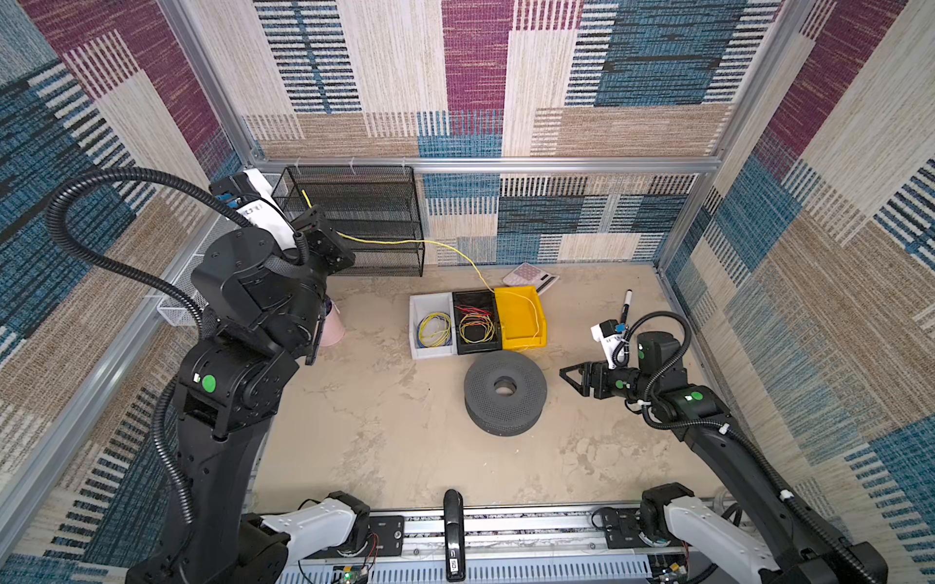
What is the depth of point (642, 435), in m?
0.881
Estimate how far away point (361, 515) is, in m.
0.655
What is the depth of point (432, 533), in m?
0.755
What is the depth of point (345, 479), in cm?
81.6
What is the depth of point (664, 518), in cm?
64.3
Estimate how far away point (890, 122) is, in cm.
58.4
